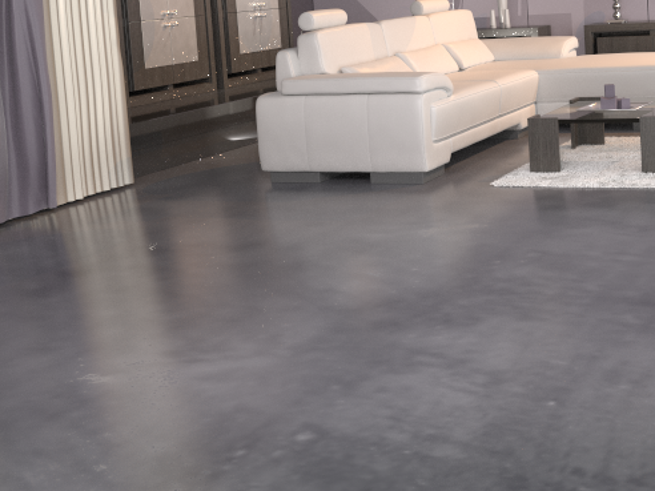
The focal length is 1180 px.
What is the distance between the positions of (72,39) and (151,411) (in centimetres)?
335

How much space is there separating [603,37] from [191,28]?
318cm

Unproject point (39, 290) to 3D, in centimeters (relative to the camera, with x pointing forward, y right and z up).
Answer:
(421, -99, -15)

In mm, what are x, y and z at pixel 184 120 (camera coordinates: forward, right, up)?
(6985, -843, 739)

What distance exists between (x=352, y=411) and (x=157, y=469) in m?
0.48

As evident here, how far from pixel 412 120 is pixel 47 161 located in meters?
1.70

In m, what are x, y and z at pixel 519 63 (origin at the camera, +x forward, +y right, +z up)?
(7.44, 1.23, 1.16)

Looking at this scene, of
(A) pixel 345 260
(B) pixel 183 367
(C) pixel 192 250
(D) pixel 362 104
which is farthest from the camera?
(D) pixel 362 104

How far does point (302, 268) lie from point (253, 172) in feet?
7.66

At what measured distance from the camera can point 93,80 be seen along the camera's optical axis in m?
6.00

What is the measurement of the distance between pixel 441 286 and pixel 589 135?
2933 millimetres

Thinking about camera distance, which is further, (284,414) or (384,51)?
(384,51)

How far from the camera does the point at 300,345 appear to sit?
10.9ft

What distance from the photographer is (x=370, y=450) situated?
8.42ft

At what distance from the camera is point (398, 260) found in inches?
166

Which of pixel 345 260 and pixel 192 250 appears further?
pixel 192 250

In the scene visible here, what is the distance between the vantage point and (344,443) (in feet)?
8.59

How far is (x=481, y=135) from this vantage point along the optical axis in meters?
6.32

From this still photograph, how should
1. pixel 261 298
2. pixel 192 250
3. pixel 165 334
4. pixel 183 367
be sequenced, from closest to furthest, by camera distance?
1. pixel 183 367
2. pixel 165 334
3. pixel 261 298
4. pixel 192 250

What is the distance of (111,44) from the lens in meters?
6.13

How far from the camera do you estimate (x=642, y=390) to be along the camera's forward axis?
277 cm

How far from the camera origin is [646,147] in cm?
543

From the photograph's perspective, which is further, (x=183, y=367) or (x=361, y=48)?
(x=361, y=48)
